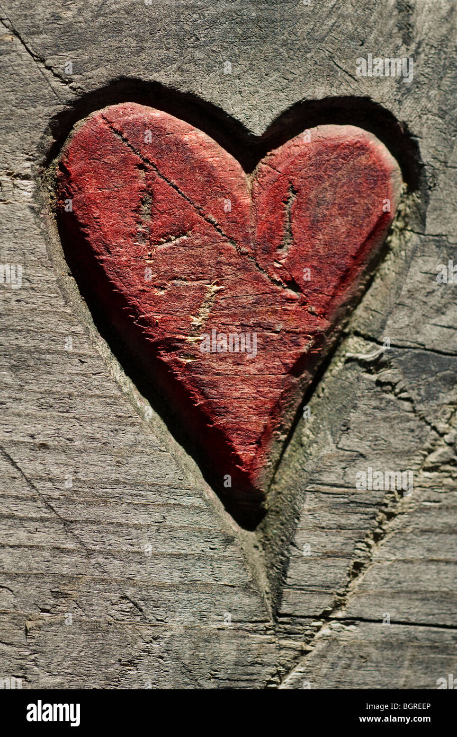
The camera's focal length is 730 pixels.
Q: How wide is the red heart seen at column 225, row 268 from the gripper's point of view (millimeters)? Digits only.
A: 105
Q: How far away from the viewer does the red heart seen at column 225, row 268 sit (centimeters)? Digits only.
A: 19.6
